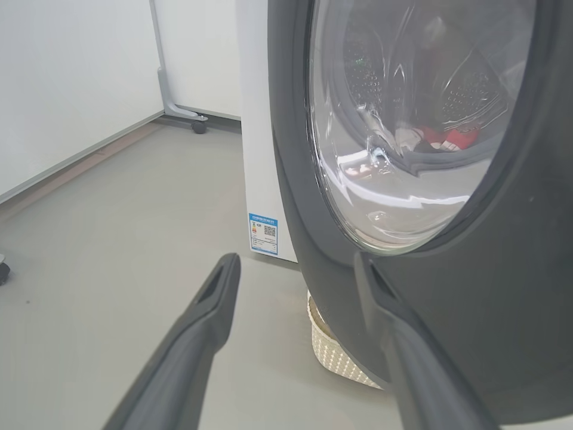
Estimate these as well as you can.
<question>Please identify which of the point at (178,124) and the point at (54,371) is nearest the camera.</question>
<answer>The point at (54,371)</answer>
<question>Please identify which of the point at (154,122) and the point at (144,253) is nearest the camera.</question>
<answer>The point at (144,253)</answer>
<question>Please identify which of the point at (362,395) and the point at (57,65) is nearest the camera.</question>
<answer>The point at (362,395)</answer>
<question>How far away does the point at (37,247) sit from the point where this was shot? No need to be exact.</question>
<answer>About 0.61m</answer>
